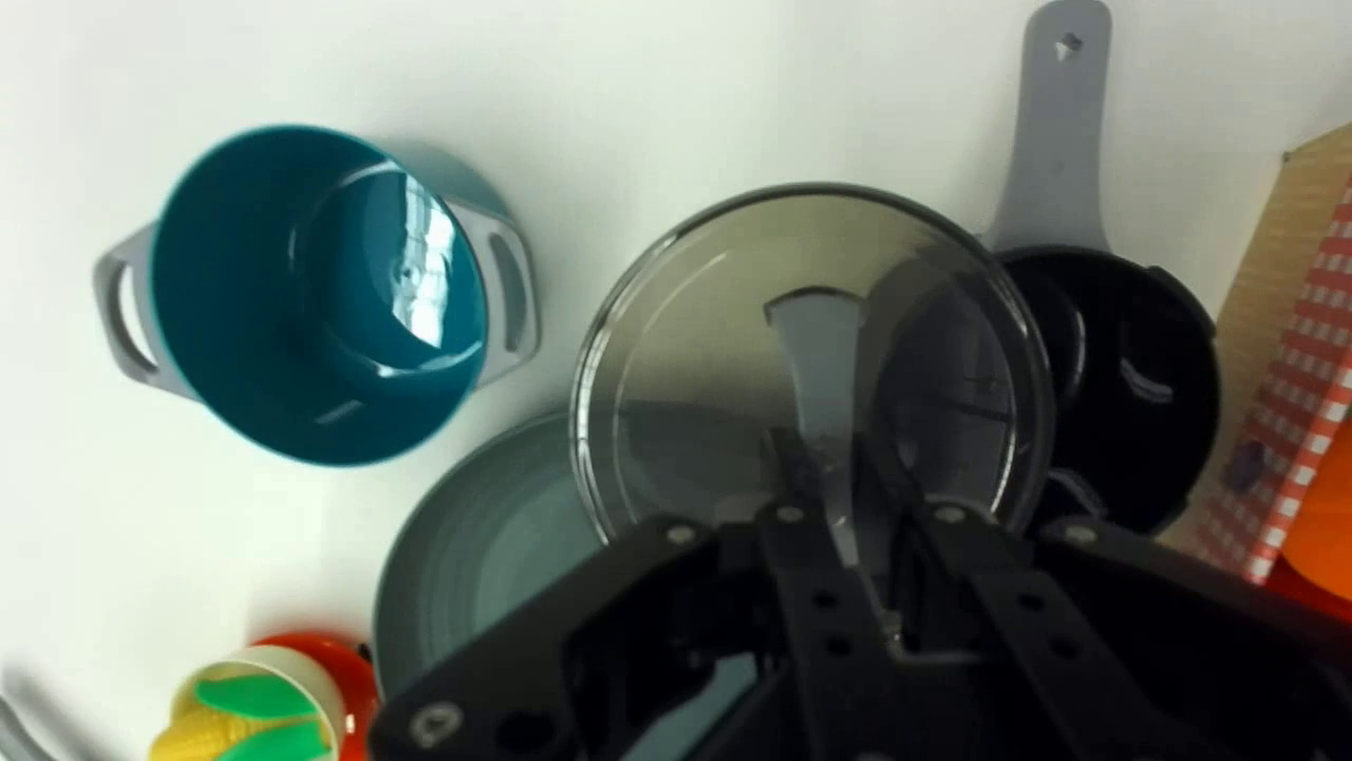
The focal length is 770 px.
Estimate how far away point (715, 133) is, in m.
0.315
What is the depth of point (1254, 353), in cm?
28.6
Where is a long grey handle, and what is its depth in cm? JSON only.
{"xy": [124, 262], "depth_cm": 26.4}
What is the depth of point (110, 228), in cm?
34.1
